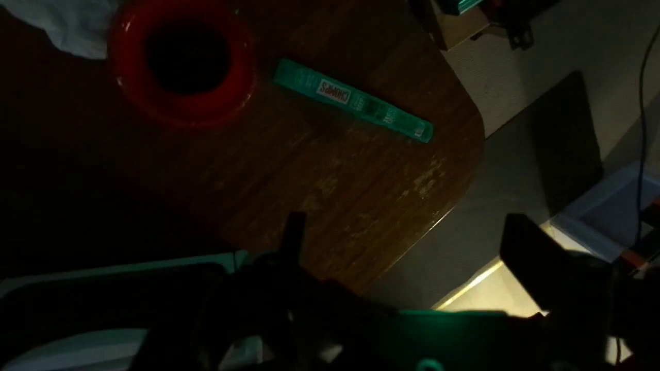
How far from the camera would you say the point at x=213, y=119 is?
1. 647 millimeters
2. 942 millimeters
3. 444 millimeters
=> 3. 444 millimeters
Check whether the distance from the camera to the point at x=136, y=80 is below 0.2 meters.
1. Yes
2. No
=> 2. No
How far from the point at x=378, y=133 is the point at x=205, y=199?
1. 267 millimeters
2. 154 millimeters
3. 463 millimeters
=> 1. 267 millimeters
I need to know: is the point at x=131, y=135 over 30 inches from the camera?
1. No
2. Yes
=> 1. No
